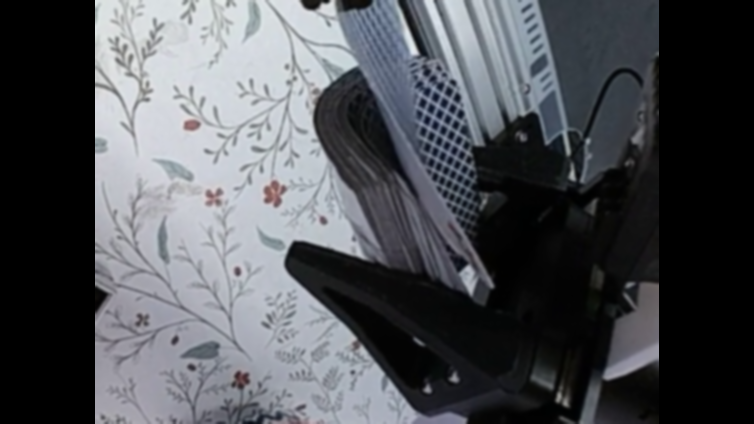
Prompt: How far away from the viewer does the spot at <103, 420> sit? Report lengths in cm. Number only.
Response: 35.0

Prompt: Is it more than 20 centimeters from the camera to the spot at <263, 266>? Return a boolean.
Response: true

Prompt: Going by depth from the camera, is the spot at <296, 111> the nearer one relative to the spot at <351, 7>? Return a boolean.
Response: false

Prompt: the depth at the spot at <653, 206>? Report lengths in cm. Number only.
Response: 10.0

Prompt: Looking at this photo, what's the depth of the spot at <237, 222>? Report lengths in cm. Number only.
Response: 36.7

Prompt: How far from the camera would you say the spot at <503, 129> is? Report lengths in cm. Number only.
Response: 49.5

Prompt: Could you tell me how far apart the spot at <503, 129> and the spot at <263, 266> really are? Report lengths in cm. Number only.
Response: 26.1

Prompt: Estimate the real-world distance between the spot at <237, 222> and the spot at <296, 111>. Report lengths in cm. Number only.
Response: 8.8

